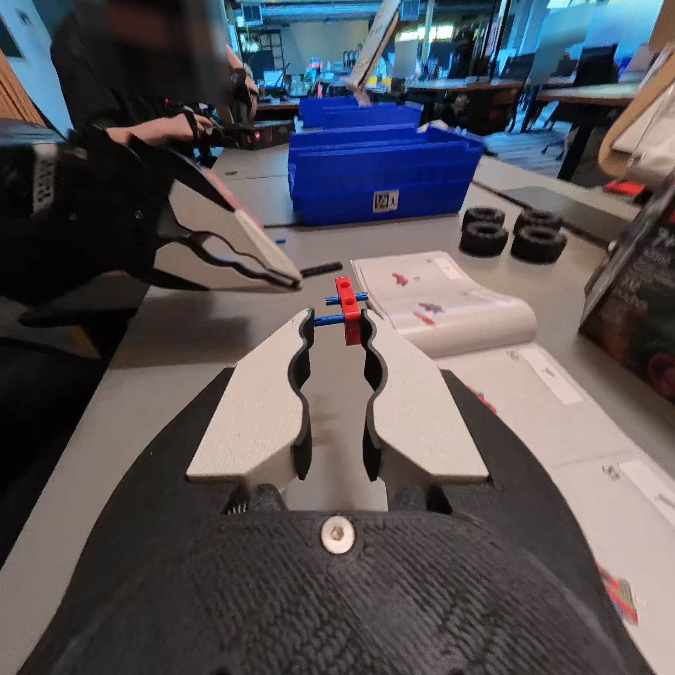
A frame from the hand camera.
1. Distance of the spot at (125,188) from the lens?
Estimated at 18.2 cm.
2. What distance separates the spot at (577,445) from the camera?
Roughly 18.1 cm.
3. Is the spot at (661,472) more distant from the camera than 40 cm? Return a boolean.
false
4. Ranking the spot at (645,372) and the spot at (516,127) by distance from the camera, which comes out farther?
It would be the spot at (516,127).
